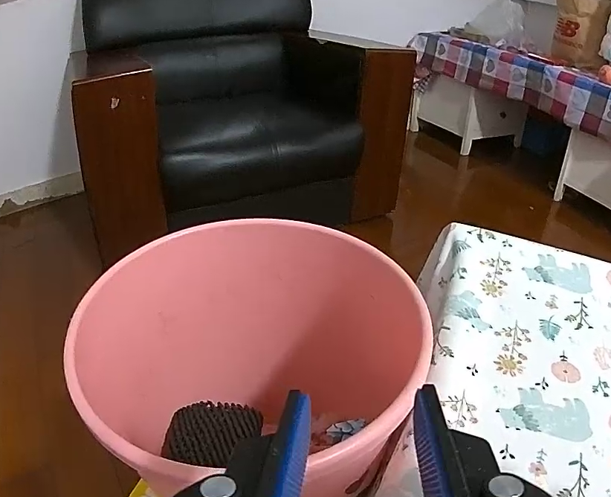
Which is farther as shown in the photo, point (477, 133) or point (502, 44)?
point (477, 133)

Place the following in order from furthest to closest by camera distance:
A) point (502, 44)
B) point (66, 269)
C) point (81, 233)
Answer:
point (502, 44), point (81, 233), point (66, 269)

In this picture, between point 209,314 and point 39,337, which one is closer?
point 209,314

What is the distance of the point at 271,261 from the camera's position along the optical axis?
1.188 ft

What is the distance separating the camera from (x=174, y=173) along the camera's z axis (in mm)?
997

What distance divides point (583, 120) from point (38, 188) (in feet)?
6.663

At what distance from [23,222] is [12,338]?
642mm

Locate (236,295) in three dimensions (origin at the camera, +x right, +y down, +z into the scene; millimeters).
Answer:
(-57, 38, 372)

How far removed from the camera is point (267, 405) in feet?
1.374

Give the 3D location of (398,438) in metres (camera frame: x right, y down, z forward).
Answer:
(0.051, 0.107, 0.240)

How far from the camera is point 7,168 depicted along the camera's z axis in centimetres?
143.1

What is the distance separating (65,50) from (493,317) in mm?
1601

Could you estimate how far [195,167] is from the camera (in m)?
1.015

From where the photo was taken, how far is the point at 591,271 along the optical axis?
0.360m

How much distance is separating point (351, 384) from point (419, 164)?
1646mm

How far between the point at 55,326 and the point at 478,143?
6.636 feet

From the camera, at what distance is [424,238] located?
136.2cm

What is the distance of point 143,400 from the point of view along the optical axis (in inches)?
12.75

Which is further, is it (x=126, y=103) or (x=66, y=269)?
(x=66, y=269)

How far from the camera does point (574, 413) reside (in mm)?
243

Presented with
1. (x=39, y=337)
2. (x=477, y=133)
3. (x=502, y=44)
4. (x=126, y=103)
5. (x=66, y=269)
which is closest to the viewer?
(x=126, y=103)

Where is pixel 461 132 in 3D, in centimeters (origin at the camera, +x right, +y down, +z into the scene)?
(71.0, -54.6, 198.5)

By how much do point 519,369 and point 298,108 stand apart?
3.647ft
